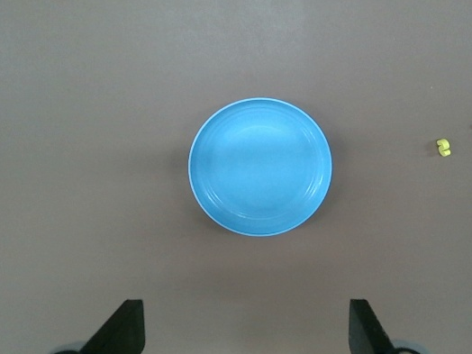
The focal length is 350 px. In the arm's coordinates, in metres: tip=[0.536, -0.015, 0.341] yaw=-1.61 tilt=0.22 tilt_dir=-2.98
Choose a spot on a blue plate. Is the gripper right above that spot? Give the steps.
Blue plate: at (259, 159)
Going straight down, the gripper lands at: (250, 148)
Gap right in the image: about 0.013 m
Gap up in the image: about -0.017 m
Image right, in the arm's axes = (cos(yaw), sin(yaw)) = (cos(-1.61), sin(-1.61)) = (-0.039, -0.999)
Image up, in the arm's axes = (-sin(yaw), cos(yaw)) = (0.999, -0.039)
Move = gap right * image right + gap up * image up = 0.013 * (-0.039, -0.999) + (-0.017) * (0.999, -0.039) = (-0.017, -0.012) m
Target = tip + move = (0.536, -0.015) + (-0.017, -0.012) = (0.519, -0.027) m
Distance to move = sqrt((-0.017)^2 + (-0.012)^2) = 0.021 m
Lined up (within 0.02 m)? 0.021 >= 0.02, so no
